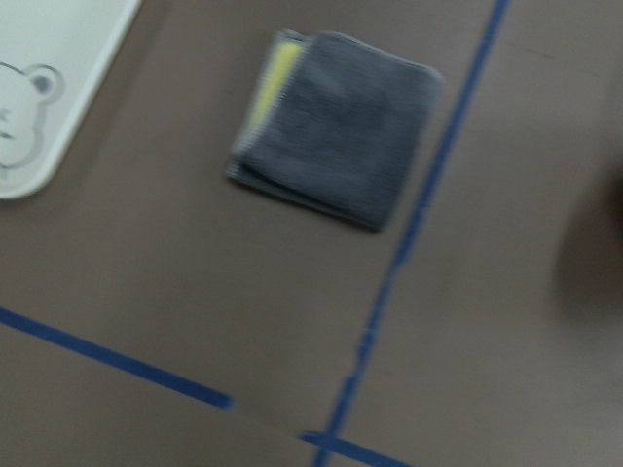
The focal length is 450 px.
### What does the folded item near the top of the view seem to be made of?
It seems to be made of soft fabric, like a small towel.

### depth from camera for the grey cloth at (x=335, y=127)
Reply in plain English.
The grey cloth at (x=335, y=127) is at a depth of 320 millimeters.

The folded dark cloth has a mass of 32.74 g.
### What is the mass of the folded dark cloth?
32.74 g

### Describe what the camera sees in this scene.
A folded dark cloth lies on a brownish-grey surface marked with blue lines, with a strip of yellow showing along one side of it. Part of a white item with a cartoon bear's face is visible at the upper left. The picture is somewhat blurry, and there is a dark shadowy area at the right edge.

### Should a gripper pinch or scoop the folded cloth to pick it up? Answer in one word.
Pinch

